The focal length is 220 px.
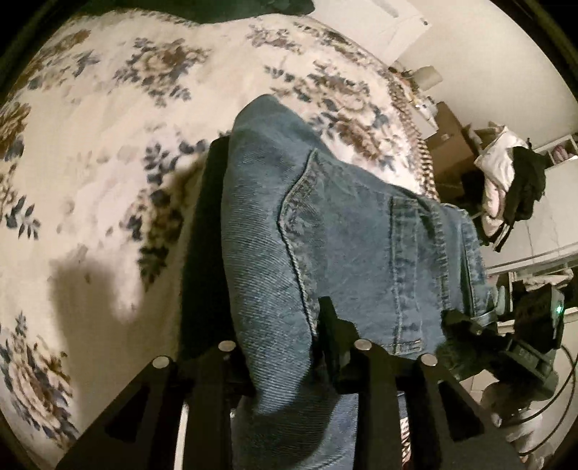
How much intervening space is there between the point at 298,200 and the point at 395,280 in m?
0.10

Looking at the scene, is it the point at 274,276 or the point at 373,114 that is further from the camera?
the point at 373,114

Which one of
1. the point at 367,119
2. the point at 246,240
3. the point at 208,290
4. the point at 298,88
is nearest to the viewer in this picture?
the point at 246,240

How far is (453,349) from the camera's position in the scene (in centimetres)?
17.3

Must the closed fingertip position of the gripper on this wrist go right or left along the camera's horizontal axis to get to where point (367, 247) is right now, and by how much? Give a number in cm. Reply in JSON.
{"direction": "right", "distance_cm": 5.8}

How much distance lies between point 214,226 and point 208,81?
12.39 inches

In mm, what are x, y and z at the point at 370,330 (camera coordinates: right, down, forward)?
(56, 62, 142)

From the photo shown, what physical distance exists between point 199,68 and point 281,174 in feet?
1.22

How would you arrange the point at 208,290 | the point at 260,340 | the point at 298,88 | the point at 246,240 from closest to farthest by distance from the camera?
the point at 260,340 < the point at 246,240 < the point at 208,290 < the point at 298,88

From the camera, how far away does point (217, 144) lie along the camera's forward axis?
200mm

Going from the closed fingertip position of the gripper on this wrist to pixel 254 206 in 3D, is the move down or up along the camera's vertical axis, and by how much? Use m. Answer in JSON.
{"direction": "up", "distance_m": 0.054}

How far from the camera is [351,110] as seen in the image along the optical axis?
48.8 centimetres

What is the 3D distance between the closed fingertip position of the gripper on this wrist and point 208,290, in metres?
0.07

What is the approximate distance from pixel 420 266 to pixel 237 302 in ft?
0.54

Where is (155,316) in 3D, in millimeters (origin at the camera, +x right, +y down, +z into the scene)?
(-149, 78, 197)

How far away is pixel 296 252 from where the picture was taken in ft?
0.37

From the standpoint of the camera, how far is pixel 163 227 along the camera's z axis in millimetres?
223

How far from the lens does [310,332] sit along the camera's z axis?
0.09 meters

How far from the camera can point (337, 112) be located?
1.485ft

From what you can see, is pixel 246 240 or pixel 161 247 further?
pixel 161 247

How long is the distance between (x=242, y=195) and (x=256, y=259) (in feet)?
0.13

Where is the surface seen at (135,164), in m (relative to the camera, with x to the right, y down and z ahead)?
(-0.200, -0.102, 0.213)

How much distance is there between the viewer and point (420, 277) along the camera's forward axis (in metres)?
0.17

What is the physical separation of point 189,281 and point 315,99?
469 millimetres

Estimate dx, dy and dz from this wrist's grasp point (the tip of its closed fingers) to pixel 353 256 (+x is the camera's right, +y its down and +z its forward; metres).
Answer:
(0.044, -0.026, 0.022)

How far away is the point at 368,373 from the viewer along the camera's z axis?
2.41 inches

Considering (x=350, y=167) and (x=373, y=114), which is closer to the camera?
(x=350, y=167)
